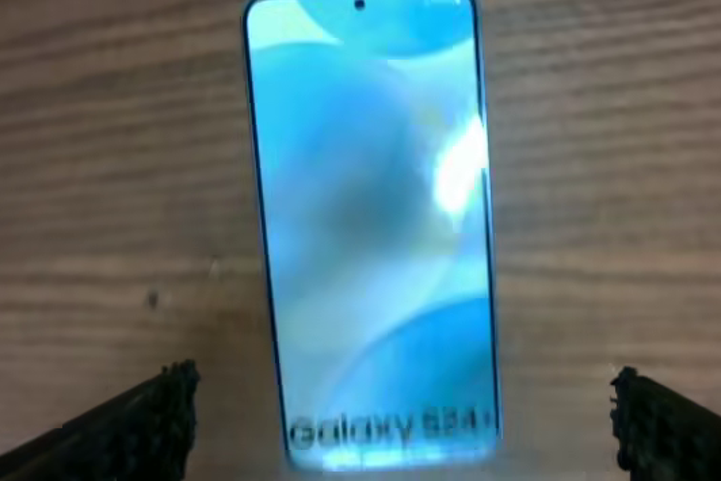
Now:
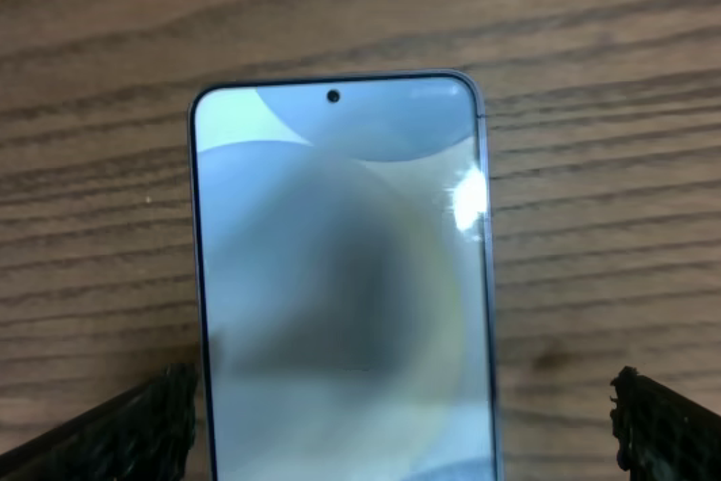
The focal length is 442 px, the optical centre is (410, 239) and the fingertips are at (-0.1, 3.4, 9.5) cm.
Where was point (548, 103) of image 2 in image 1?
[535, 12]
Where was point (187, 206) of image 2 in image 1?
[241, 101]
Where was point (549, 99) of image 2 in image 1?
[535, 9]
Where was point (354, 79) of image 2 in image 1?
out of view
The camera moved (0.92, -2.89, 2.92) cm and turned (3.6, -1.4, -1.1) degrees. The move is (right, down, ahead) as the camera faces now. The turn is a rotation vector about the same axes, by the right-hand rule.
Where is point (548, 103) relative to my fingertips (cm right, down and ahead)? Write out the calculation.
Match in image 1: (535, 12)
Lens distortion: small
Corrected for the turn = (535, 12) rotated by (-3.6, 1.4, 1.1) degrees = (547, 47)
Shift in y = 47 - 103 = -56 px
Pixels from centre = 47 - 239 = -192 px
Depth = (focal length × move down - pixels from centre × move ahead) / shift = (442 × (-2.89) - (-192) × 2.92) / (-56) = (-1277.38 - (-560.64)) / (-56) = -716.74 / (-56) = 12.8 cm
Right of the camera = (x - centre x) × depth / focal length = (548 - 410) × 12.8 / 442 = 4.0 cm
Down from the camera = (y - centre y) × depth / focal length = (103 - 239) × 12.8 / 442 = -3.9 cm
From the fingertips = (right, down, depth) - fingertips = (4.0, -3.9, 12.8) - (-0.1, 3.4, 9.5) = (4.1, -7.3, 3.3) cm
Between the fingers? no
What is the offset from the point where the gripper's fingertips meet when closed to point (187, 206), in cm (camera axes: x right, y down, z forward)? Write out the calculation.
Match in image 1: (241, 101)
Lens distortion: small
Corrected for the turn = (241, 101) rotated by (-3.6, 1.4, 1.1) degrees = (258, 129)
Shift in y = 129 - 206 = -77 px
Pixels from centre = 129 - 239 = -110 px
Depth = (focal length × move down - pixels from centre × move ahead) / shift = (442 × (-2.89) - (-110) × 2.92) / (-77) = (-1277.38 - (-321.2)) / (-77) = -956.18 / (-77) = 12.4 cm
Right of the camera = (x - centre x) × depth / focal length = (187 - 410) × 12.4 / 442 = -6.3 cm
Down from the camera = (y - centre y) × depth / focal length = (206 - 239) × 12.4 / 442 = -0.9 cm
From the fingertips = (right, down, depth) - fingertips = (-6.3, -0.9, 12.4) - (-0.1, 3.4, 9.5) = (-6.2, -4.3, 2.9) cm
Between the fingers? no
